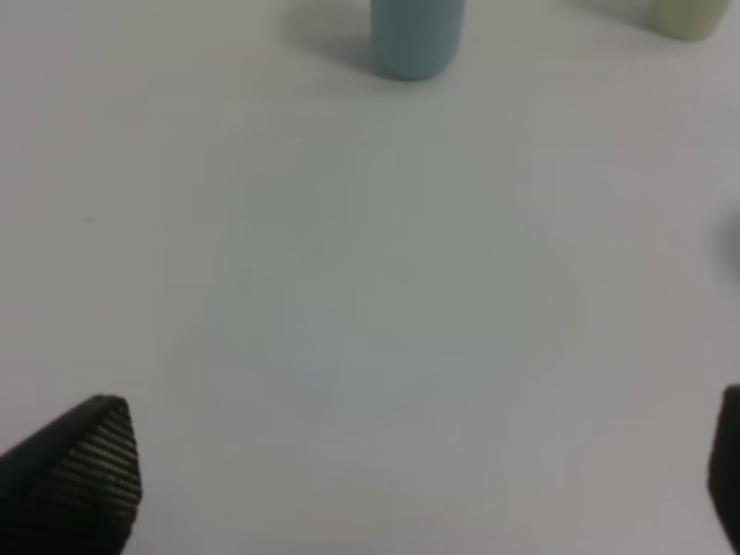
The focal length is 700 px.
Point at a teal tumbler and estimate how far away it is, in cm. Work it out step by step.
Location: (414, 31)
Edge pixels: (372, 39), (459, 39)
Size in pixels = 459 - 372 = 87 px
Physical size ≈ 5.7 cm
Distance = focal length · physical size / size in pixels = 700 · 5.7 / 87 = 45.9 cm
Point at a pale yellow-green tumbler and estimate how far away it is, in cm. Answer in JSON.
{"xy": [685, 20], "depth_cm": 49.0}
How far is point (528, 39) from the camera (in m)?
0.51
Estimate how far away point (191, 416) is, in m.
0.33
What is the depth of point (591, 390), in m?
0.34
